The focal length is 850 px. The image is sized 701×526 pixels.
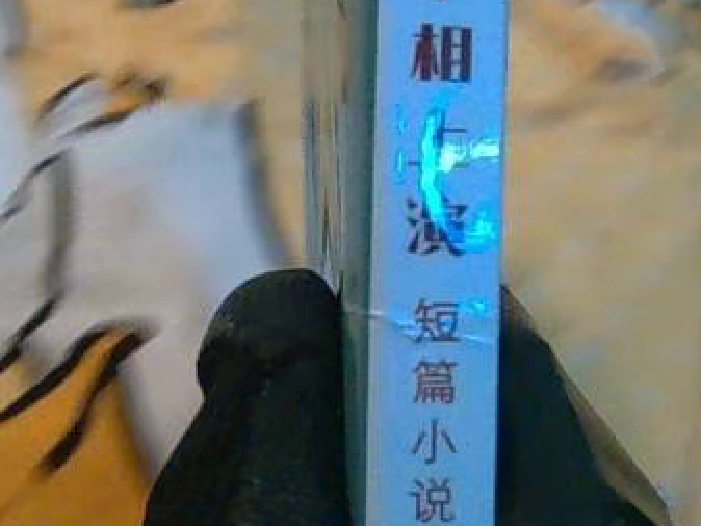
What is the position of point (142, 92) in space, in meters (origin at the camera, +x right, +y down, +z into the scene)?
(-0.087, -0.071, 0.352)

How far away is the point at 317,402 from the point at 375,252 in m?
0.02

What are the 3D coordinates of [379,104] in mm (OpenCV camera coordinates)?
(2, -12, 63)

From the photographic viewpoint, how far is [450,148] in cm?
6.3

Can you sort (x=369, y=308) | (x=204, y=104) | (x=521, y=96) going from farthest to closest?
1. (x=521, y=96)
2. (x=204, y=104)
3. (x=369, y=308)

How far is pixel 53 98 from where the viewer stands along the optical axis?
404 mm

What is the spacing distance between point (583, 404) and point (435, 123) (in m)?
0.03

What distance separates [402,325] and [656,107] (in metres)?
0.35

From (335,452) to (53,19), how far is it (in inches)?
16.09

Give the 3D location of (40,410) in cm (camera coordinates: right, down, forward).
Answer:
(-9.3, 4.4, 25.0)

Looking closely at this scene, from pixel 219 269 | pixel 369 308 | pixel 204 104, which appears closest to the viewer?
pixel 369 308

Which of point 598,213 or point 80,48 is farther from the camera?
point 80,48

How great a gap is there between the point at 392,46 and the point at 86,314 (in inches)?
8.88

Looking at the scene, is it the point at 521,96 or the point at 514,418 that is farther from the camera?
the point at 521,96

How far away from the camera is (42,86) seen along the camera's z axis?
414 millimetres

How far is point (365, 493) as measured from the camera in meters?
0.06

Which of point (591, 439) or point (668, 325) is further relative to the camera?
point (668, 325)

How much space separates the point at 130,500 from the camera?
23.6 cm

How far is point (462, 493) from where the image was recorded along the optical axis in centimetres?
6.1

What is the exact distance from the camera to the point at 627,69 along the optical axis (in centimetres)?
39.8

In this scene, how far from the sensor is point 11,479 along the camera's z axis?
0.24m

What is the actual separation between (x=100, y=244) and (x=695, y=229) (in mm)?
240

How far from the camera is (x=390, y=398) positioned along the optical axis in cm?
6.1
